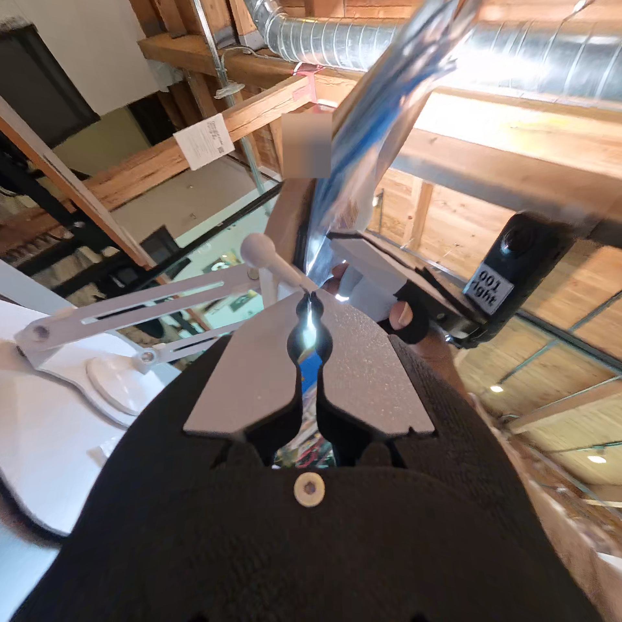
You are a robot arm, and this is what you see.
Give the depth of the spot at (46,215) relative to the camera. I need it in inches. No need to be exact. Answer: around 72 inches
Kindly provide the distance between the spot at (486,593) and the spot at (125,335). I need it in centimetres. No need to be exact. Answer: around 279 centimetres
